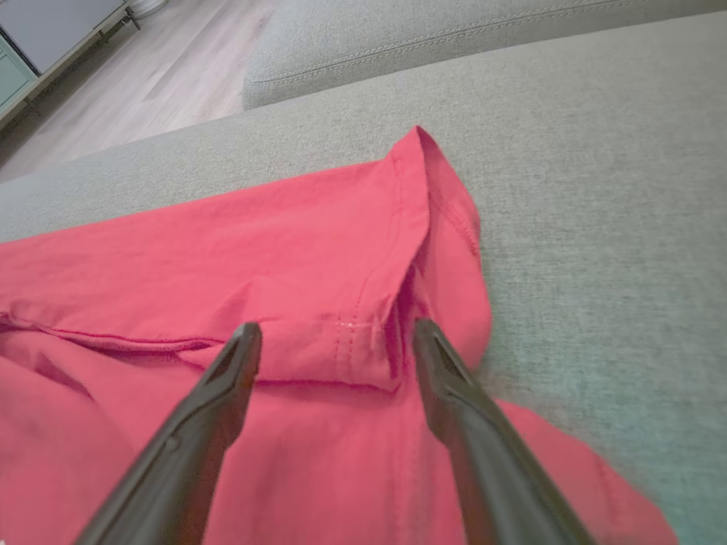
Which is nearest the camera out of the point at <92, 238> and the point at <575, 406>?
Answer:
the point at <575, 406>
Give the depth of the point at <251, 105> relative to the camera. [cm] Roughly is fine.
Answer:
approx. 48 centimetres
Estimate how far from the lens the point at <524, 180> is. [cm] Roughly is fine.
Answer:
approx. 18 centimetres
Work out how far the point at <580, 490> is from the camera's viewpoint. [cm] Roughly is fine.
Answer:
approx. 9 centimetres
